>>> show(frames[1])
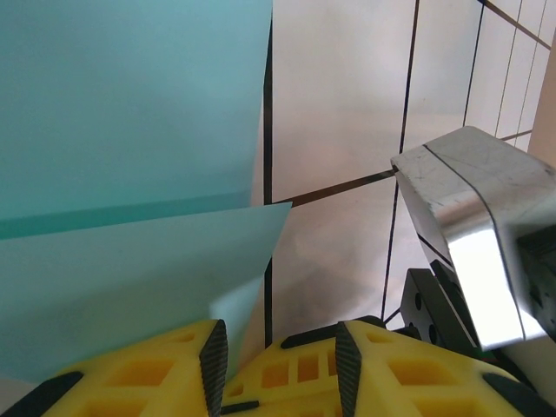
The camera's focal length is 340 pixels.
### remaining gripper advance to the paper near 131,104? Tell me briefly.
1.2 centimeters from the fingertips.

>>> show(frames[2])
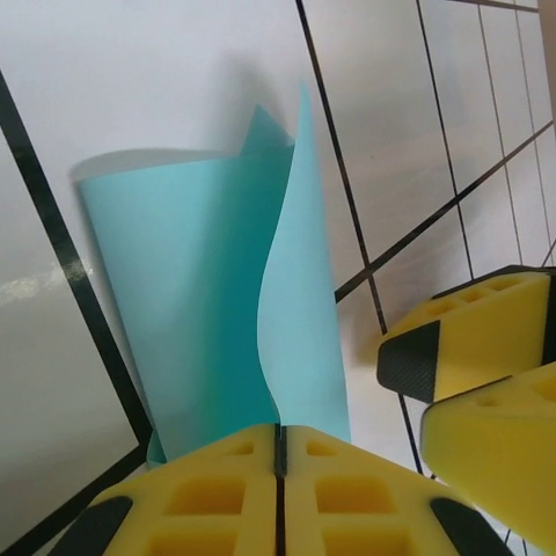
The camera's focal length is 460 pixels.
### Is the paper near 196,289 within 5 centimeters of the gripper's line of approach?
yes

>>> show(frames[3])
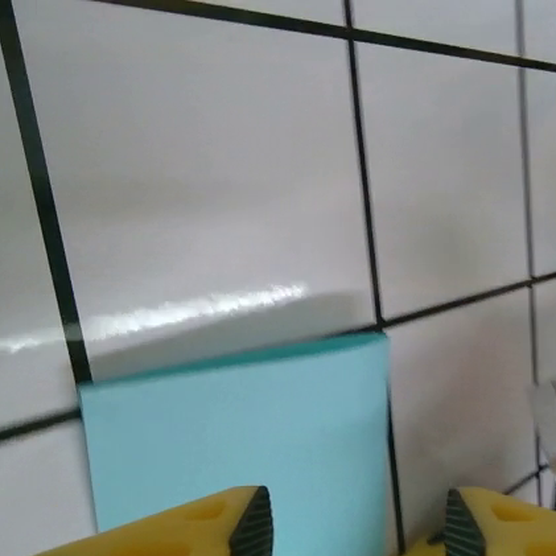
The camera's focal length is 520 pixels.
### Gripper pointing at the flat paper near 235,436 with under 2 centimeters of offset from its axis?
no

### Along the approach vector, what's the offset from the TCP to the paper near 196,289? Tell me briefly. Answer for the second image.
About 2.4 centimeters, forward only.

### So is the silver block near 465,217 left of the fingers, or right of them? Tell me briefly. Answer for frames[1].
Should be right.

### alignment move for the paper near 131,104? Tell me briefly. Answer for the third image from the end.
Approximately 3.5 centimeters left and 5.9 centimeters up.

